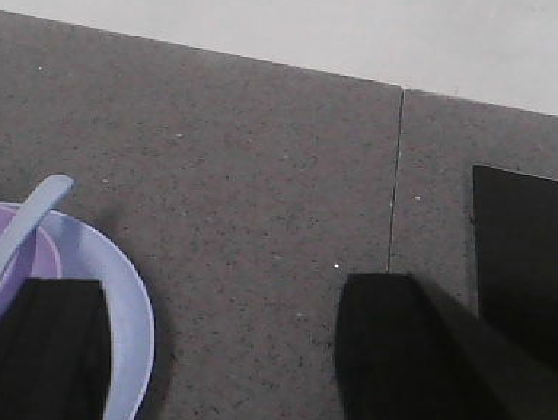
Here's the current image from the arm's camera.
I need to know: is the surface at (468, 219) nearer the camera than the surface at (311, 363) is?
No.

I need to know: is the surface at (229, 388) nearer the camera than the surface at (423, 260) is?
Yes.

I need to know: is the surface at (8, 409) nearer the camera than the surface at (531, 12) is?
Yes.

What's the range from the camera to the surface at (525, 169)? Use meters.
0.613 metres.

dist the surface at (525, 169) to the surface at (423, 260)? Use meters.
0.151 metres.

